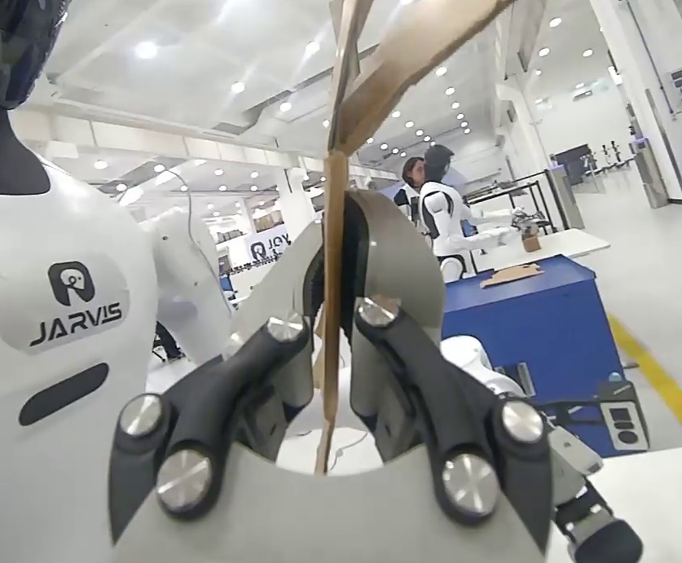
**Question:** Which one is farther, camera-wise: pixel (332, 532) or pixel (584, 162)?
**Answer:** Pixel (584, 162).

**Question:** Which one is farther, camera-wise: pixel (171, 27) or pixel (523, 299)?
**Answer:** Pixel (171, 27).

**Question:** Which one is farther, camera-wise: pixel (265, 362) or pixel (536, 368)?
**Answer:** Pixel (536, 368).

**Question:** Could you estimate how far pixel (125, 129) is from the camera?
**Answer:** Approx. 15.5 ft.

